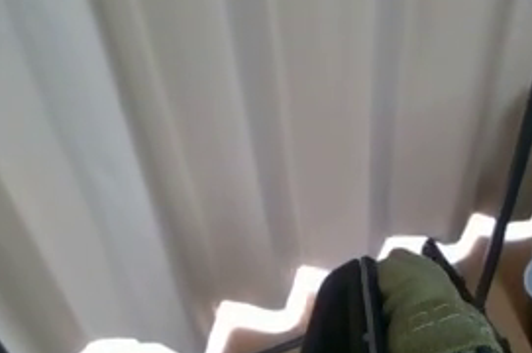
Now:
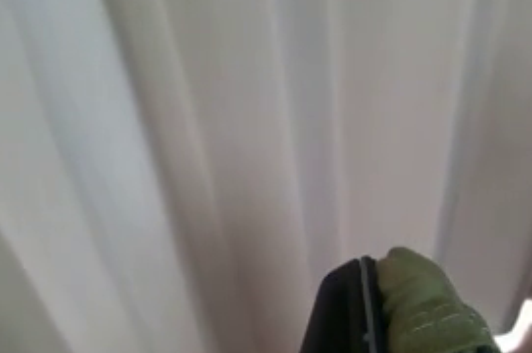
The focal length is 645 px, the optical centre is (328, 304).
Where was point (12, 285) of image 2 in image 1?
out of view
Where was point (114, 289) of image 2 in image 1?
[64, 157]
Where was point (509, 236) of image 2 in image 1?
[447, 131]
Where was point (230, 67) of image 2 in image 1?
out of view
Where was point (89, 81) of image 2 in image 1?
out of view
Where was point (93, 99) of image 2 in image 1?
out of view
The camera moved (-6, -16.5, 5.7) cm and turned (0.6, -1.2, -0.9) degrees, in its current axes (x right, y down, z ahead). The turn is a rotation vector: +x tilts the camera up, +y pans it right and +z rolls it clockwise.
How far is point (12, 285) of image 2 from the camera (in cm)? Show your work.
Match in image 1: out of view, so can't triangulate
Depth by eye ≈ 73.6 cm
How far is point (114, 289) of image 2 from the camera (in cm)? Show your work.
Match in image 1: (64, 157)
Lens distortion: small
Without the rotation = (64, 157) rotated by (-0.6, 1.2, 0.9) degrees = (82, 161)
Disparity in y = 161 − 289 = -128 px
Pixels from centre = 161 − 304 = -143 px
Depth = (focal length × move down − pixels from centre × move ahead) ÷ disparity = (645 × (-16.5) − (-143) × 5.7) ÷ (-128) = (-10642.5 − (-815.1)) ÷ (-128) = -9827.4 ÷ (-128) = 76.8 cm
